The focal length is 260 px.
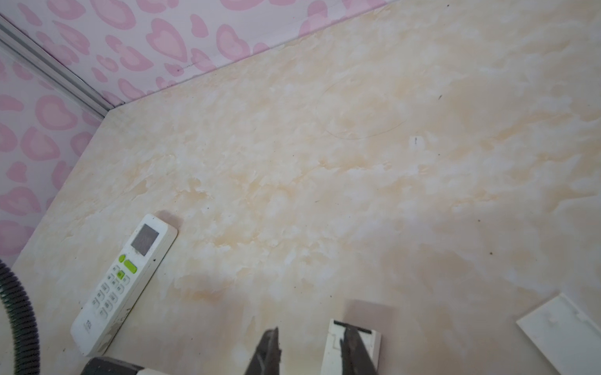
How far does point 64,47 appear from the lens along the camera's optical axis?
550mm

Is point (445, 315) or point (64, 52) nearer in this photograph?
point (445, 315)

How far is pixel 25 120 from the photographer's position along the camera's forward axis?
553 millimetres

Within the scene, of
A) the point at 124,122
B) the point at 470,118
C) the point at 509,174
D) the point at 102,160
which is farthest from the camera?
the point at 124,122

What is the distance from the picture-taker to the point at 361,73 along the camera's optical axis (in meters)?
0.301

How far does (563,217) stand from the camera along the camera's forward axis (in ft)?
0.513

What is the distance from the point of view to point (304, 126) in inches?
11.83

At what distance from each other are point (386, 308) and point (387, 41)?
0.275 m

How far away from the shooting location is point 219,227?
28.4cm

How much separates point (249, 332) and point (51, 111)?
677mm

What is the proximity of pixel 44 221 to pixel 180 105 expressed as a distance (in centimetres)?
31.6

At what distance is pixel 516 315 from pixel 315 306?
12.5 centimetres

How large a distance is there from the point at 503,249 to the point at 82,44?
0.730 metres

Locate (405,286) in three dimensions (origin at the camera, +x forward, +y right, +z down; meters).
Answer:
(0.177, 0.072, 0.064)

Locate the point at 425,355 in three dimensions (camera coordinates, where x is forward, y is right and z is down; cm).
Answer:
(15.4, 7.5, 9.5)

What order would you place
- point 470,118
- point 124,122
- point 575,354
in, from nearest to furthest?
1. point 575,354
2. point 470,118
3. point 124,122

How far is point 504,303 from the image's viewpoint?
149mm

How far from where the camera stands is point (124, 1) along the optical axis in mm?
448

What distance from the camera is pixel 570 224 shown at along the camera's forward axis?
153 millimetres

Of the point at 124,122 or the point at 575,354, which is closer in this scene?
the point at 575,354

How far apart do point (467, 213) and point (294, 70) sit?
27.7cm

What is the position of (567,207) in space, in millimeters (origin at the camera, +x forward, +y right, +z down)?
(158, 166, 12)

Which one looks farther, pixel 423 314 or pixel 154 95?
pixel 154 95
